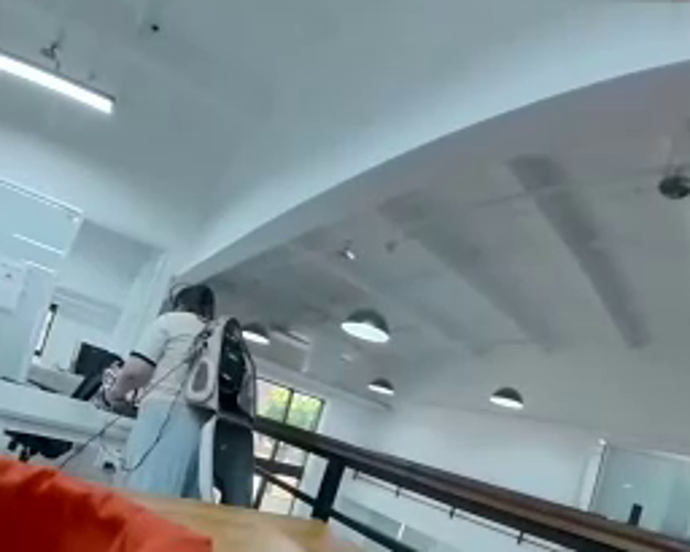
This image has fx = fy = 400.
Relative to the camera, is the spot at (249, 117) farther off than the spot at (184, 208)?

no

Relative to the camera, is the spot at (405, 348) farther off than the spot at (481, 63)?

yes

Relative to the camera, is the spot at (71, 144) farther off than the spot at (578, 421)?

no

